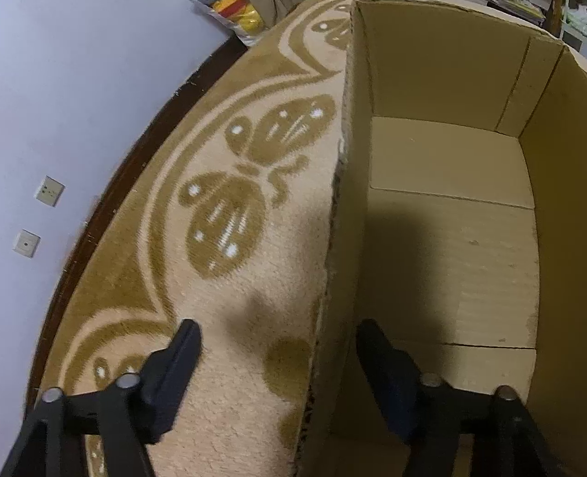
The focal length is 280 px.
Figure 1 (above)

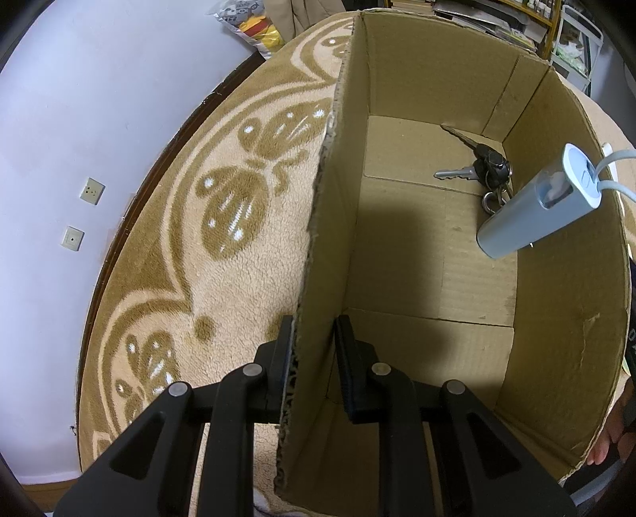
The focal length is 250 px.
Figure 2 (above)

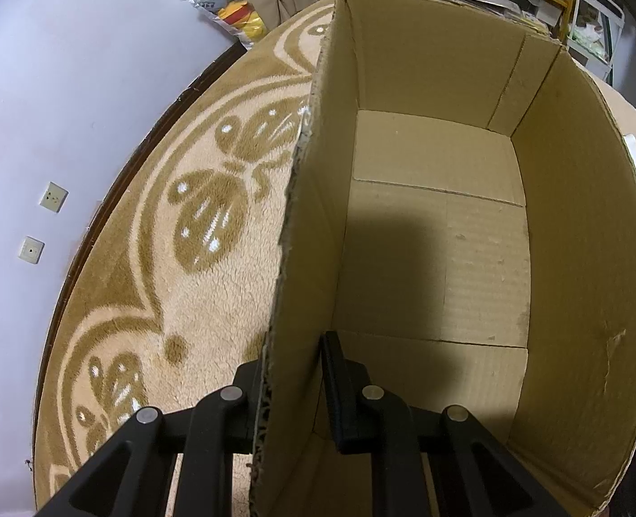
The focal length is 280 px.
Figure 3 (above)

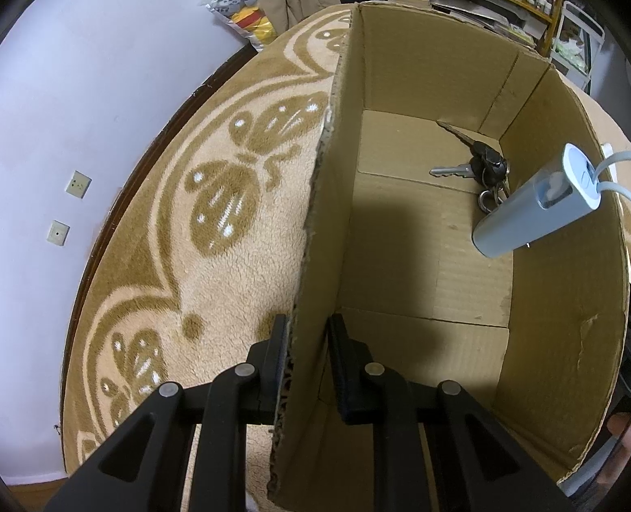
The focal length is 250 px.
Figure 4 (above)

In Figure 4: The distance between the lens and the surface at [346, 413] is 2.5 in.
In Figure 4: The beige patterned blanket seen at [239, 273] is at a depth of 7.5 in.
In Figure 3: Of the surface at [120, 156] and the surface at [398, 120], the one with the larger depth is the surface at [120, 156].
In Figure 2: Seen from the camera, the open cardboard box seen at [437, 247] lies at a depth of 6.1 in.
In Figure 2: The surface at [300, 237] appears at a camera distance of 7.4 in.
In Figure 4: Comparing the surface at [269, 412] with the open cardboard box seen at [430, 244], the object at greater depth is the open cardboard box seen at [430, 244].
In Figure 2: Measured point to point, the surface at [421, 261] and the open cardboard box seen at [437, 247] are 0.6 in apart.
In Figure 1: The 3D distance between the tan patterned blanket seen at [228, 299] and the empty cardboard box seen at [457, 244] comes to 6.5 in.
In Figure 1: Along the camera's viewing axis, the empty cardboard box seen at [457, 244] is 6.4 in out.
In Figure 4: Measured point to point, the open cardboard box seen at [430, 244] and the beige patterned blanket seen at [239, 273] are 5.6 in apart.
